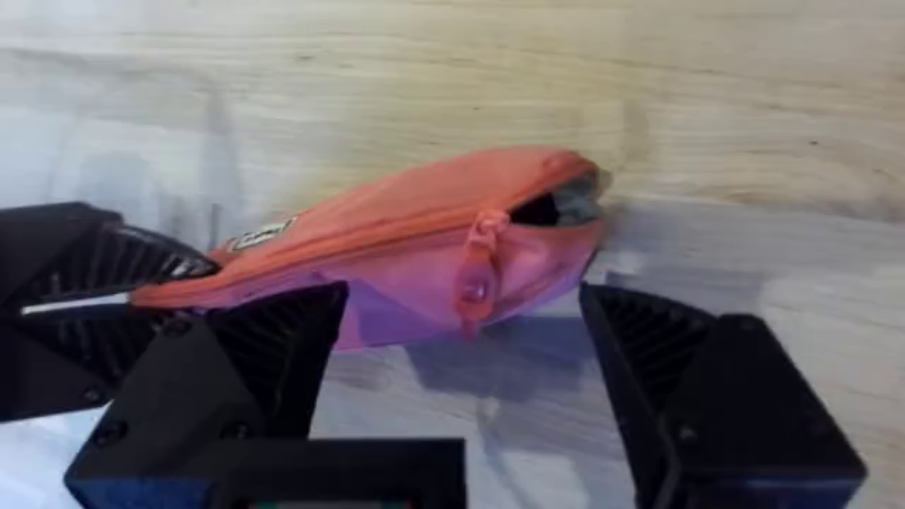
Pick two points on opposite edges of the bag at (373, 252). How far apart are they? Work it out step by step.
Physical size ≈ 7.3 cm
Endpoints: (357, 189), (397, 343)
Apparent size = sqrt((397 - 357)^2 + (343 - 189)^2) = 159 px
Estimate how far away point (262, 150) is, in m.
0.34
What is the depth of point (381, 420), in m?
0.30
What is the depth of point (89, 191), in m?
0.38
